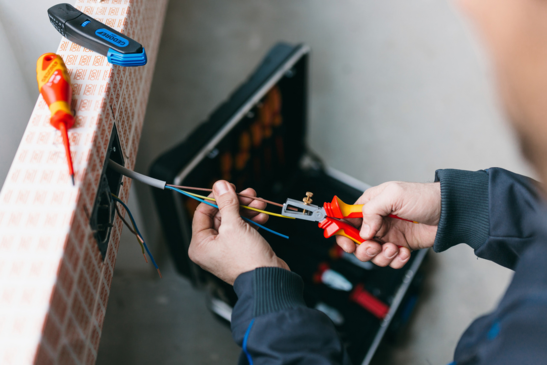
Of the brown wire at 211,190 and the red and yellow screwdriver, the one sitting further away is the brown wire.
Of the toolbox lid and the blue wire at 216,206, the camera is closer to the blue wire.
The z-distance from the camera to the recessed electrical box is 24.5 inches.
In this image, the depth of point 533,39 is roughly 18.7 inches.
